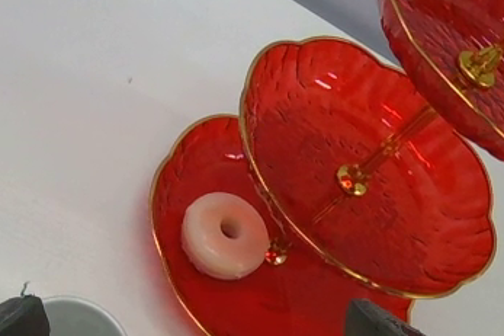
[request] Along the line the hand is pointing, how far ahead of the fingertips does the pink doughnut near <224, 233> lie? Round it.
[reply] 0.20 m
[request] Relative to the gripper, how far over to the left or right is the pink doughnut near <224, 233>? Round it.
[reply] right by 0.01 m
